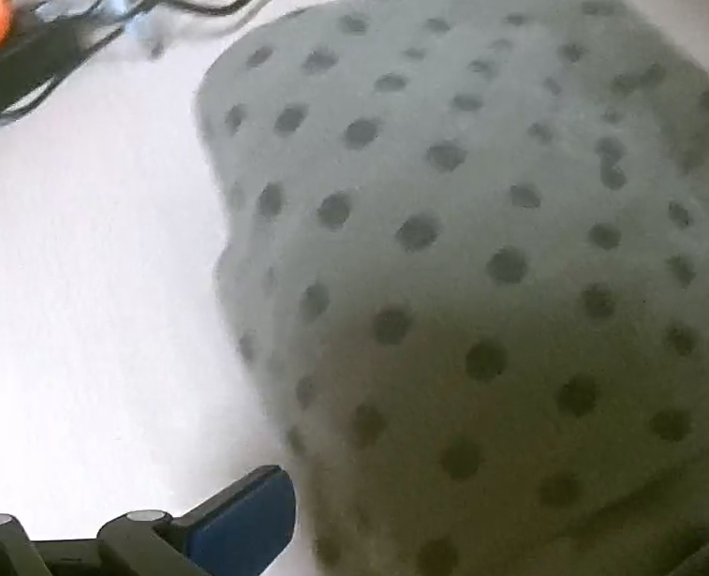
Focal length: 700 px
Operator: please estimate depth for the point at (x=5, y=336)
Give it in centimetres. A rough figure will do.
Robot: That's 27 cm.
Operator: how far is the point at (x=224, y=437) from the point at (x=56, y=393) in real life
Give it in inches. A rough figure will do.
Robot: Best guess: 3 in.
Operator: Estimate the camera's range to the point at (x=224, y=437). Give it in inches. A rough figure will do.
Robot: 9 in.
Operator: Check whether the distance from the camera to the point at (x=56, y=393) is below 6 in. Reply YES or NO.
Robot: NO.
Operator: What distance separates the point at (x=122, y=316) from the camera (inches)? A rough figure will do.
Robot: Somewhere near 10 in.
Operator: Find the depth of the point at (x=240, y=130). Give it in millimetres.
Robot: Maybe 224 mm.
